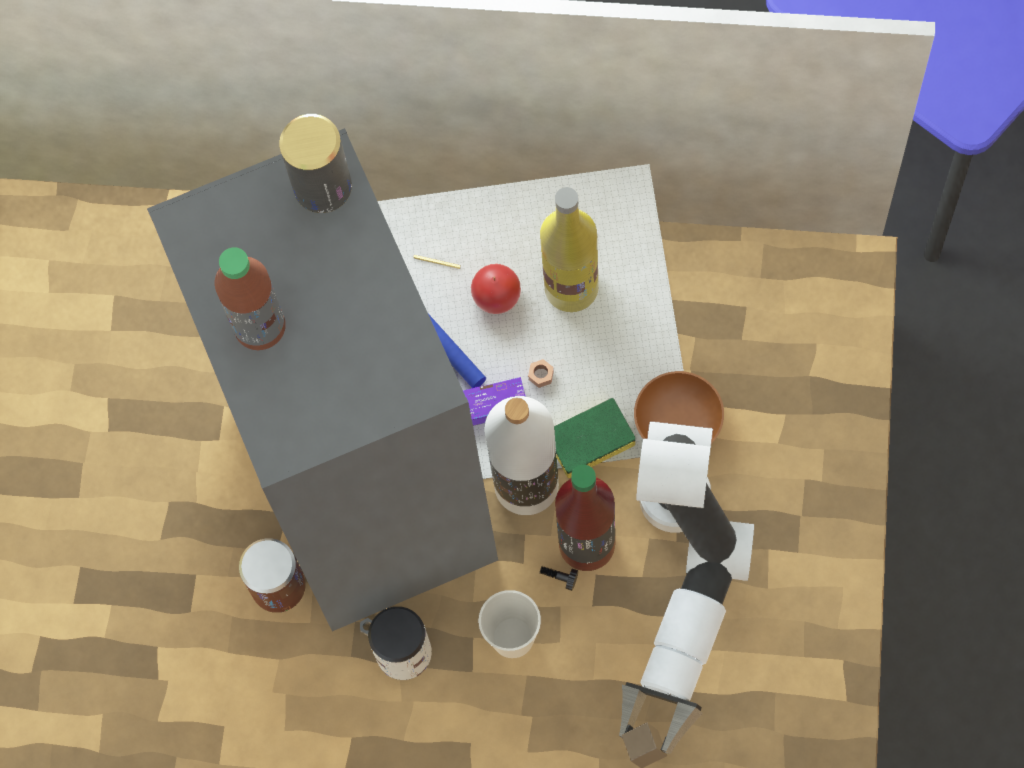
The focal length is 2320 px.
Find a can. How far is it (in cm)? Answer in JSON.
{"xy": [316, 163], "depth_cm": 249.0}
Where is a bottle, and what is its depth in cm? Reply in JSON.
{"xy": [585, 520], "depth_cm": 292.0}
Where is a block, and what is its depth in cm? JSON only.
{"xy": [643, 745], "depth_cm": 288.8}
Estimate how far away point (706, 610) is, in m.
2.919
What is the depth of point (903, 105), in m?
3.222
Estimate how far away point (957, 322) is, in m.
3.985
